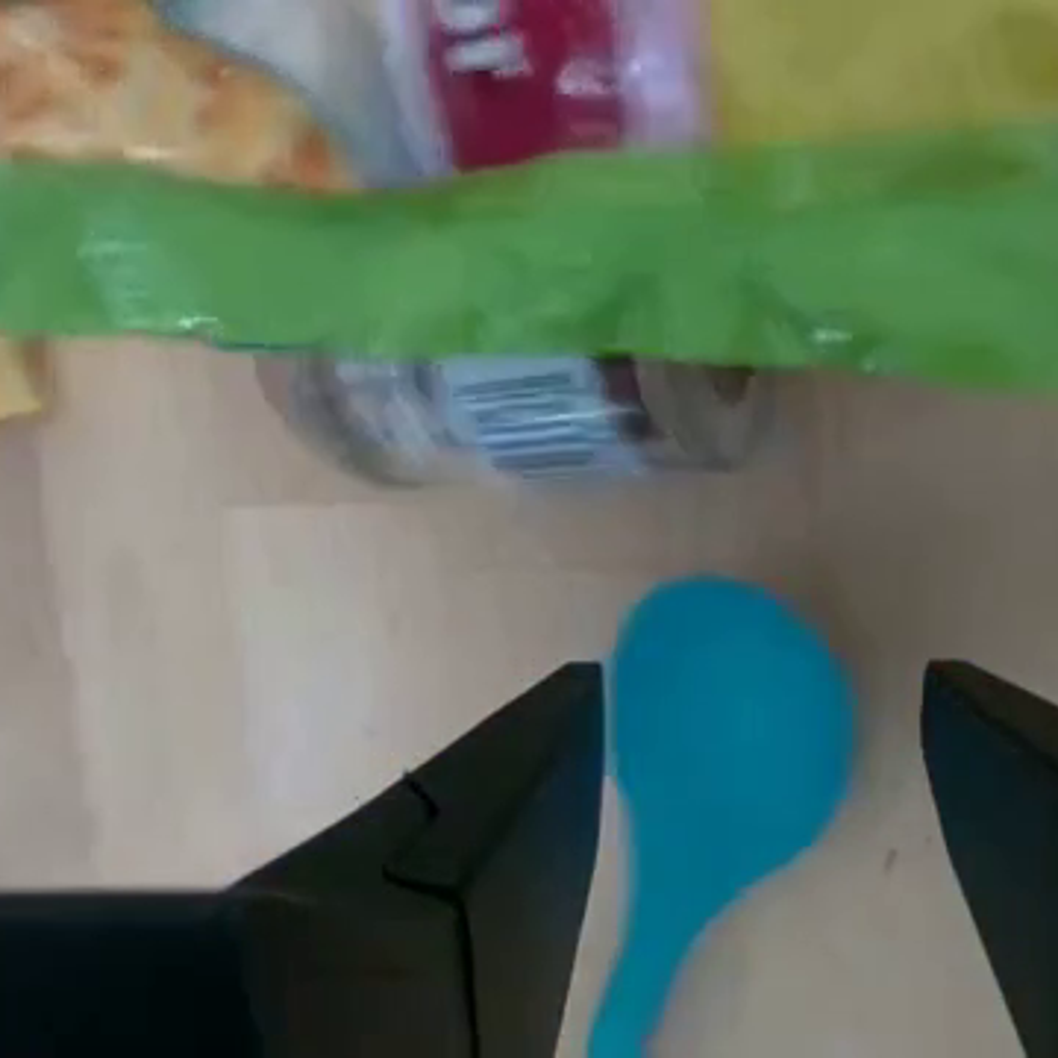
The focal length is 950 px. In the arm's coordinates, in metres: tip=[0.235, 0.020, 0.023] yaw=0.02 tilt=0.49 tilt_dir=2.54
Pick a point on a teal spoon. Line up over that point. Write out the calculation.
Teal spoon: pixel (724, 747)
Spot straight below the gripper: (820, 655)
Error right in the picture: about -0.013 m
Error up in the picture: about -0.015 m
Picture right, in the arm's axes = (cos(yaw), sin(yaw)) = (cos(0.02), sin(0.02)) = (1.000, 0.020)
Picture up, in the arm's axes = (-sin(yaw), cos(yaw)) = (-0.020, 1.000)
Move = error right * picture right + error up * picture up = -0.013 * (1.000, 0.020) + (-0.015) * (-0.020, 1.000) = (-0.013, -0.015) m
New position = tip + move = (0.235, 0.020) + (-0.013, -0.015) = (0.222, 0.005) m
Distance to move = sqrt((-0.013)^2 + (-0.015)^2) = 0.01985 m
Lined up before the move (within 0.02 m)? 0.01985 < 0.02, so yes
